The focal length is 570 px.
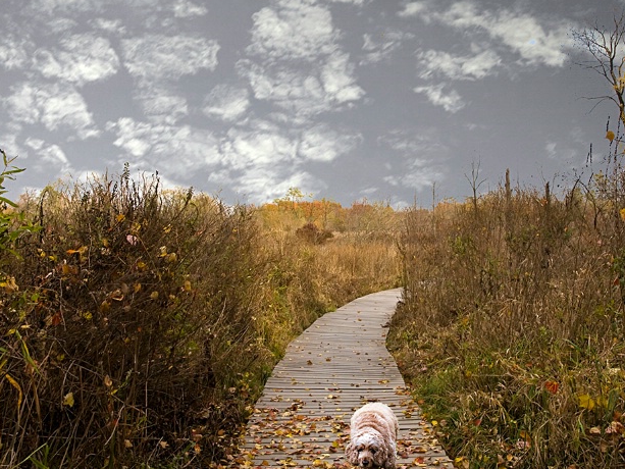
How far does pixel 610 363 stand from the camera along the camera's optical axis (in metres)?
4.73

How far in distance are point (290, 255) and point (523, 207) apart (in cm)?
502

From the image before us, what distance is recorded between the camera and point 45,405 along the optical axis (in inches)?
133

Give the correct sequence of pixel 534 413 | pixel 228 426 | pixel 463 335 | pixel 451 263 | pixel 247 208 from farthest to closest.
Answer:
pixel 247 208, pixel 451 263, pixel 463 335, pixel 228 426, pixel 534 413

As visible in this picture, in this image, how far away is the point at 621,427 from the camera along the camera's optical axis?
3650mm

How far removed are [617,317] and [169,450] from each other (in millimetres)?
3990

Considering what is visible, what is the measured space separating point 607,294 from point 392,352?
13.4 feet

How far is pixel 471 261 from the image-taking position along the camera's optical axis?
807 cm

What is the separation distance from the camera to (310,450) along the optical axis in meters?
5.12

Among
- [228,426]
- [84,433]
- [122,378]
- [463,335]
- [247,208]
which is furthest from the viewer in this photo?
[247,208]

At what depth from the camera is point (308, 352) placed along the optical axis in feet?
28.6

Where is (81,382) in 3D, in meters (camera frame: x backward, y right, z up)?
(-3.36, -1.35, -0.87)

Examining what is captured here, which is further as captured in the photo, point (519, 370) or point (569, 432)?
point (519, 370)

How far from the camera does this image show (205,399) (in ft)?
18.0

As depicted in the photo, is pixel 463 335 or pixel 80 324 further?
pixel 463 335

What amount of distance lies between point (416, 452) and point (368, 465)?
25.5 inches

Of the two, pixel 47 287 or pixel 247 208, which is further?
pixel 247 208

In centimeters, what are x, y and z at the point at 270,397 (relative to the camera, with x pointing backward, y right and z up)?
(-661, -48, -187)

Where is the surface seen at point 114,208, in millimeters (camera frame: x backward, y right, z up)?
(-4631, -1592, 209)

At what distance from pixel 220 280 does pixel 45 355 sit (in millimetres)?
3536

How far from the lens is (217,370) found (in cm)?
597

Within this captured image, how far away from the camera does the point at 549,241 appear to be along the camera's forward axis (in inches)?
279

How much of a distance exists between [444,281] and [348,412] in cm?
382
